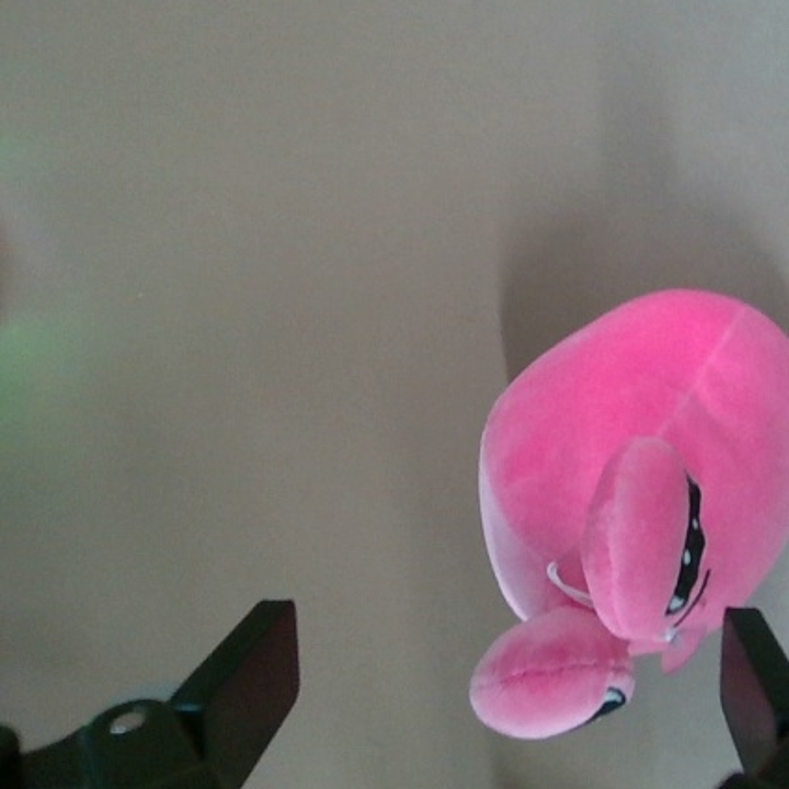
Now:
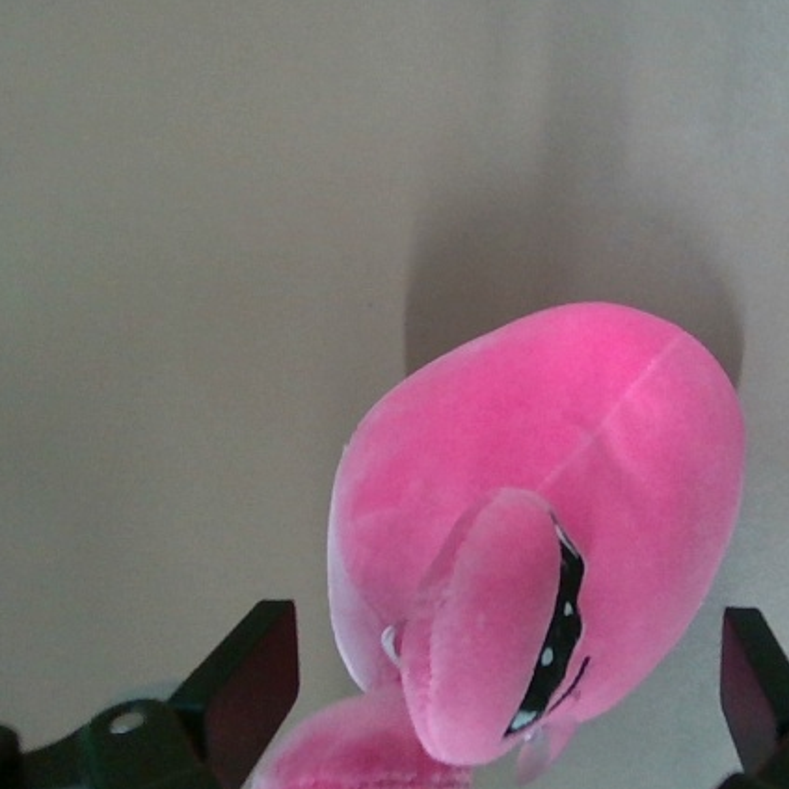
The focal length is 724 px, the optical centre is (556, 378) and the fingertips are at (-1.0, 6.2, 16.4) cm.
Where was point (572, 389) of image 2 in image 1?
[665, 361]
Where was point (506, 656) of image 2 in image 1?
[662, 551]
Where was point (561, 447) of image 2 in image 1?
[665, 407]
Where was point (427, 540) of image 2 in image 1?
[573, 491]
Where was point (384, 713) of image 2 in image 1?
[563, 621]
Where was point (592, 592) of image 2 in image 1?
[708, 515]
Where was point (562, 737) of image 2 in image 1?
[694, 641]
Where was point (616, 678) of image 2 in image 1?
[734, 586]
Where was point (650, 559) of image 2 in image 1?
[747, 487]
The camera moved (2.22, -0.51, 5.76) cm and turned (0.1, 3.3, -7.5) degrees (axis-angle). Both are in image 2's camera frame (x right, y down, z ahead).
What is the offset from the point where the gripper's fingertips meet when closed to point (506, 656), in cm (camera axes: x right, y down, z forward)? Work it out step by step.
Match in image 1: (662, 551)
Lens distortion: small
Without the rotation = (662, 551) rotated by (-0.1, -3.3, 7.5) degrees = (596, 561)
Shift in y = 561 - 656 = -95 px
Pixels from centre = 561 - 378 = 183 px
Depth = (focal length * move down - pixels from centre * move ahead) / shift = (724 * (-0.51) - 183 * 5.76) / (-95) = (-369.24 - 1054.08) / (-95) = -1423.32 / (-95) = 15.0 cm
Right of the camera = (x - centre x) * depth / focal length = (506 - 556) * 15.0 / 724 = -1.0 cm
Down from the camera = (y - centre y) * depth / focal length = (656 - 378) * 15.0 / 724 = 5.8 cm
From the fingertips = (right, down, depth) - fingertips = (-1.0, 5.8, 15.0) - (-1.0, 6.2, 16.4) = (0.0, -0.4, -1.4) cm
Would closing now pinch that exact spot? yes
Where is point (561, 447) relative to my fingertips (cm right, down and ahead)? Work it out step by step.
Match in image 1: (665, 407)
Lens distortion: small
Without the rotation = (665, 407) rotated by (-0.1, -3.3, 7.5) degrees = (618, 419)
Shift in x = 618 - 561 = 57 px
Pixels from centre = 618 - 556 = 62 px
Depth = (focal length * move right - pixels from centre * move ahead) / shift = (724 * 2.22 - 62 * 5.76) / 57 = (1607.28 - 357.12) / 57 = 1250.16 / 57 = 21.9 cm
Right of the camera = (x - centre x) * depth / focal length = (561 - 556) * 21.9 / 724 = 0.2 cm
Down from the camera = (y - centre y) * depth / focal length = (447 - 378) * 21.9 / 724 = 2.1 cm
From the fingertips = (right, down, depth) - fingertips = (0.2, 2.1, 21.9) - (-1.0, 6.2, 16.4) = (1.2, -4.1, 5.5) cm
Would closing now pinch that exact spot? no
